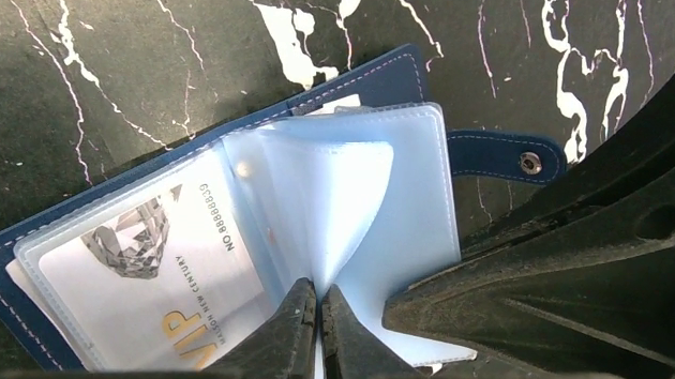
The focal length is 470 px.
Would shifting the white credit card near (154, 288) to the left, in the camera's view, reduce its clearance from the wallet near (381, 157)? No
If the arm adds an item to the left end of the row formed by the wallet near (381, 157) and the white credit card near (154, 288), which one does it go next to, the white credit card near (154, 288) or the wallet near (381, 157)? The white credit card
